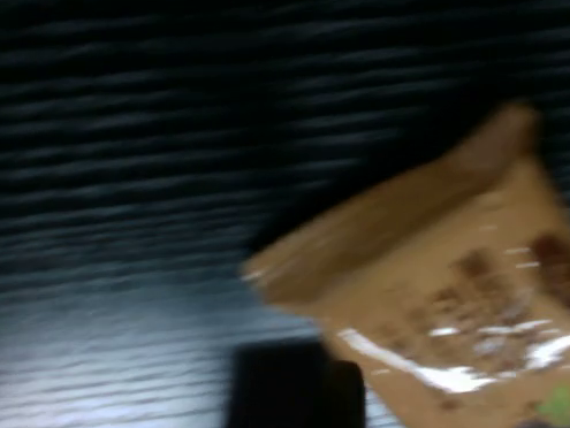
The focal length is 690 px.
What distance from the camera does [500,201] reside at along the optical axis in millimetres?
131

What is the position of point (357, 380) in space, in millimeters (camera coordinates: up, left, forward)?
(-24, -11, 101)

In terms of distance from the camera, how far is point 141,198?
145mm

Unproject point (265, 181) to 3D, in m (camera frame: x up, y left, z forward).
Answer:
(0.007, 0.004, 0.145)

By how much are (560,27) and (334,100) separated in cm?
4.6

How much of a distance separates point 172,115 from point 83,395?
6.8 cm

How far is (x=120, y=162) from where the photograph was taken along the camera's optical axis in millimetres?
142

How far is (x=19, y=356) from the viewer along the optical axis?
0.155 meters

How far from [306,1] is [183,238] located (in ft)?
0.178

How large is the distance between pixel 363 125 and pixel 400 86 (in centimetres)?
1.1

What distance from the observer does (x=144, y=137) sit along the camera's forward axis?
14.1 cm

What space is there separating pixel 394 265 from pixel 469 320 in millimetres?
20

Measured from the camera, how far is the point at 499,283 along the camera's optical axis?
136 mm

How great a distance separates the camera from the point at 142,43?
134mm

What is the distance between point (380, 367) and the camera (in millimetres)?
144

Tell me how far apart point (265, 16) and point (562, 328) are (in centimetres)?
8.6

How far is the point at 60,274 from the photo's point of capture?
149 mm

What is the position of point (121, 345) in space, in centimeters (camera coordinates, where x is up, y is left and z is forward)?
(-2.9, 3.6, 15.6)
